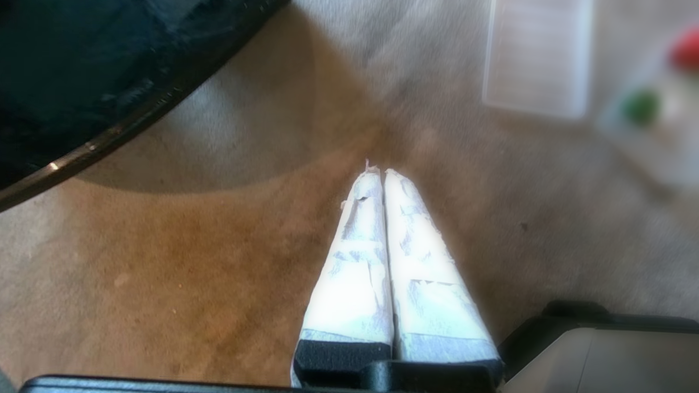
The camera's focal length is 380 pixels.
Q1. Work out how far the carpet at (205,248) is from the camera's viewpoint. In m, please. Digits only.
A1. 0.66

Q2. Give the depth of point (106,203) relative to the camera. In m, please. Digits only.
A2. 0.68

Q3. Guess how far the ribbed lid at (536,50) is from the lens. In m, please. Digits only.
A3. 0.71

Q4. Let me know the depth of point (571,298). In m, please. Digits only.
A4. 0.65

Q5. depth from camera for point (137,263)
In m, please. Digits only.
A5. 0.66

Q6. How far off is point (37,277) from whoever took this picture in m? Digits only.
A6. 0.66

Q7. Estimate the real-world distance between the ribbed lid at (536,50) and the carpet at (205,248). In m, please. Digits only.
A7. 0.71

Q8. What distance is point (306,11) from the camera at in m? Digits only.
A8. 0.73

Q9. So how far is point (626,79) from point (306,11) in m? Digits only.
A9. 0.61

